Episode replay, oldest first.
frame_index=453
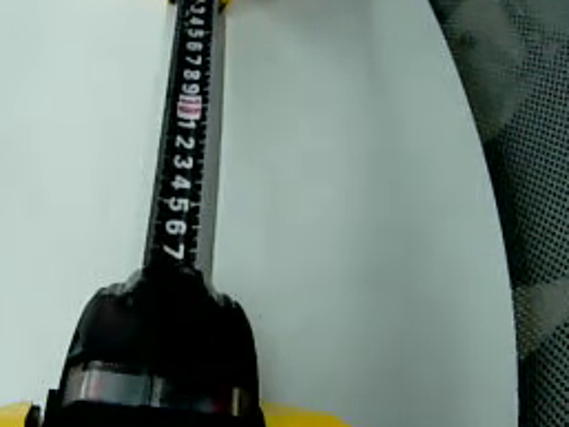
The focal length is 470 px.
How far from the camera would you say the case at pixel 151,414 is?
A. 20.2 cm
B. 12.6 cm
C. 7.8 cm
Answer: C
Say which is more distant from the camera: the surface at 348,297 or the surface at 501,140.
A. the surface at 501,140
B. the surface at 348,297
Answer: A
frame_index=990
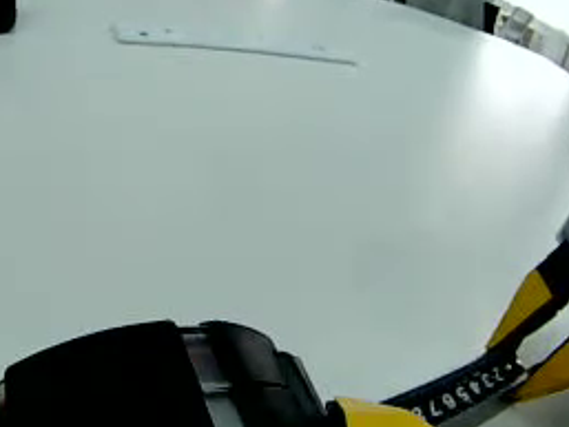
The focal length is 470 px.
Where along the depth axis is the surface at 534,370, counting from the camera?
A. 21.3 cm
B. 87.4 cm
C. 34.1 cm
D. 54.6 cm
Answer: A
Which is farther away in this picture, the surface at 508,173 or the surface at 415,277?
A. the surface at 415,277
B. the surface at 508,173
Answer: B
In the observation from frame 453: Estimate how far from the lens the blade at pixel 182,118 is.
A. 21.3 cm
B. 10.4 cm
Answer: A
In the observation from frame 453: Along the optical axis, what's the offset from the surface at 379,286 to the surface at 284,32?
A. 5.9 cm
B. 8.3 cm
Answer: A
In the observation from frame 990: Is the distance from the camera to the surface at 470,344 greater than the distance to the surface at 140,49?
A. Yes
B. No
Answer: B
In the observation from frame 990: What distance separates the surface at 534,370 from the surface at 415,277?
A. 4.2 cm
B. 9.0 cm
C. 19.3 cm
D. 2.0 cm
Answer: B
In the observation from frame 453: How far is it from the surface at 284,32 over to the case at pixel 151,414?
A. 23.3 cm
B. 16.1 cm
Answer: A
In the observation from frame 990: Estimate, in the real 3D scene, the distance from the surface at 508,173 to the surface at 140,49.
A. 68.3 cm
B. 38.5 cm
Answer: B
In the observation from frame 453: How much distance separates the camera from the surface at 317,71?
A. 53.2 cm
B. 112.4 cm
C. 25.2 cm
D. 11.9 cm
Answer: C
